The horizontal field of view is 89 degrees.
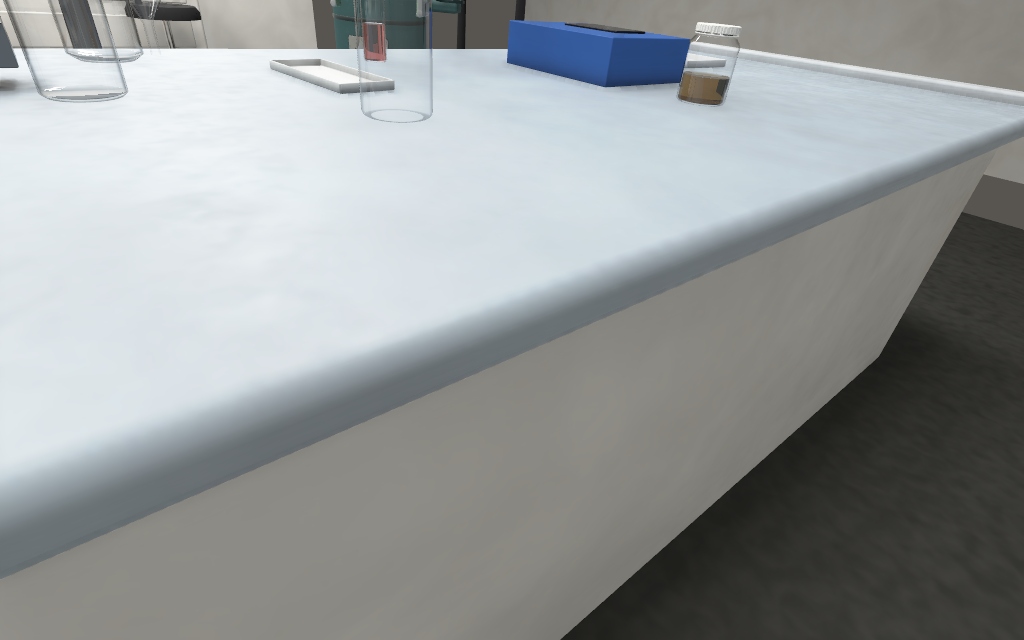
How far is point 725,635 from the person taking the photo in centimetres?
100.1

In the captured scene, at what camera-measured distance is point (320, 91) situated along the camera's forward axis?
0.804m

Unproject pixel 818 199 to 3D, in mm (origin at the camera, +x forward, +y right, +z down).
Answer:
(567, 332, -131)

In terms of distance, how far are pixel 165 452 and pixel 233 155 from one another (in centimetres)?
39.0

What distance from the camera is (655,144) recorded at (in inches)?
27.14

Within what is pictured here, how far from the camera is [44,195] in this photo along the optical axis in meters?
0.398

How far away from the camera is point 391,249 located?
1.208 feet

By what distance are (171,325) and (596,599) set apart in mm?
897

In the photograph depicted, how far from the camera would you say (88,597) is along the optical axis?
289 mm

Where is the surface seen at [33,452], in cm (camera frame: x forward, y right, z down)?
(19.9, -18.2, 5.1)

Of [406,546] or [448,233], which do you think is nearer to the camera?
[448,233]

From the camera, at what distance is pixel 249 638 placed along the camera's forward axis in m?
0.391

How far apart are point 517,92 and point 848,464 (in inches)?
50.66

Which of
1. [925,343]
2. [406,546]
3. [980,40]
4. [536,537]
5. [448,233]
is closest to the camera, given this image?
[448,233]

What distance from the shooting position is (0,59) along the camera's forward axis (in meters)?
0.641

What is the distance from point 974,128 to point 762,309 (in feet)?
2.151

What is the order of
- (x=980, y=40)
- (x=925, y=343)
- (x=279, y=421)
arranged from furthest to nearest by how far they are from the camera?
(x=980, y=40) > (x=925, y=343) > (x=279, y=421)

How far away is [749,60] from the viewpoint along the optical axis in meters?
1.832

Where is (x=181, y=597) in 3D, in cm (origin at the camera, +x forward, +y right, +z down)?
(33.1, -20.9, 17.6)

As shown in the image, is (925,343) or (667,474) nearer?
(667,474)

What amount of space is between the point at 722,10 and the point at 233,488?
21.684 feet

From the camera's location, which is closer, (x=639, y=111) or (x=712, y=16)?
(x=639, y=111)

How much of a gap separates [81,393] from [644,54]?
1.137m
